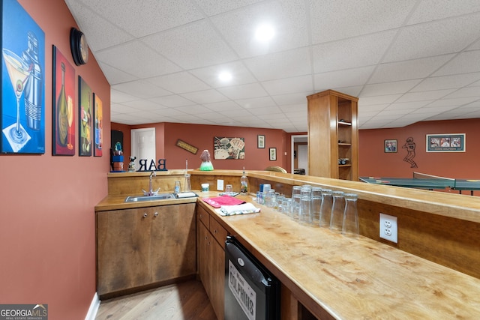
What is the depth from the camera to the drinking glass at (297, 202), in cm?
138.8
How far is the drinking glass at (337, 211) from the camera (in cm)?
114.6
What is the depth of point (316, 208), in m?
1.270
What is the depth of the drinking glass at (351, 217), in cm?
106.8
